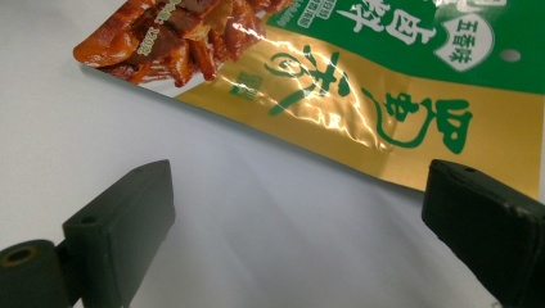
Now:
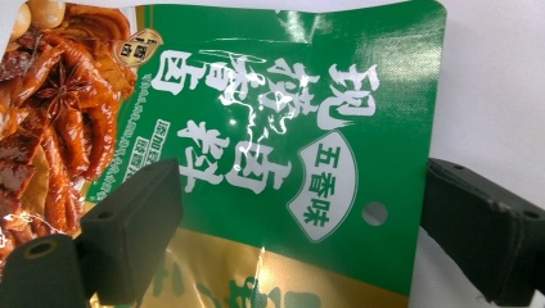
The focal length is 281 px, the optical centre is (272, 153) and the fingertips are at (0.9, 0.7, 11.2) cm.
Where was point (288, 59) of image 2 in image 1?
out of view
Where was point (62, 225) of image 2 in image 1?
[240, 38]
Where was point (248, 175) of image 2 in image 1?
[402, 31]
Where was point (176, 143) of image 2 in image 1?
[348, 0]
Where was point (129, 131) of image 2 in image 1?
out of view
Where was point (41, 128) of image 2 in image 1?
out of view
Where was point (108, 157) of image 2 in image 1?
[288, 1]
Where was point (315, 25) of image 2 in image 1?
out of view
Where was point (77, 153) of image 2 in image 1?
out of view
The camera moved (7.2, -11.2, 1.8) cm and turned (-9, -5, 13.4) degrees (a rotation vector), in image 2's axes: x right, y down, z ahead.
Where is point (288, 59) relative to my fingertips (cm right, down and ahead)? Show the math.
Match in image 1: out of view, so can't triangulate
Estimated depth ≈ 11.9 cm
Right of the camera = (x - centre x) × depth / focal length = (288 - 272) × 11.9 / 281 = 0.7 cm
Down from the camera = (y - centre y) × depth / focal length = (59 - 153) × 11.9 / 281 = -4.0 cm
From the fingertips = (right, down, depth) - fingertips = (0.7, -4.0, 11.9) - (0.9, 0.7, 11.2) = (-0.2, -4.7, 0.7) cm
Between the fingers? no
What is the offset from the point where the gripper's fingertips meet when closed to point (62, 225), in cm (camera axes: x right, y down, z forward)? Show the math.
Match in image 1: (240, 38)
Lens distortion: small
With the camera's turn undone = (240, 38) rotated by (9, 5, -13.4) degrees = (230, -7)
Parallax in y = -7 - 225 = -232 px
Pixels from centre = -7 - 153 = -160 px
Depth = (focal length × move down - pixels from centre × move ahead) / parallax = (281 × (-11.2) - (-160) × 1.8) / (-232) = (-3147.2 - (-288)) / (-232) = -2859.2 / (-232) = 12.3 cm
Right of the camera = (x - centre x) × depth / focal length = (62 - 272) × 12.3 / 281 = -9.2 cm
Down from the camera = (y - centre y) × depth / focal length = (225 - 153) × 12.3 / 281 = 3.2 cm
From the fingertips = (right, down, depth) - fingertips = (-9.2, 3.2, 12.3) - (0.9, 0.7, 11.2) = (-10.1, 2.5, 1.1) cm
Between the fingers? no
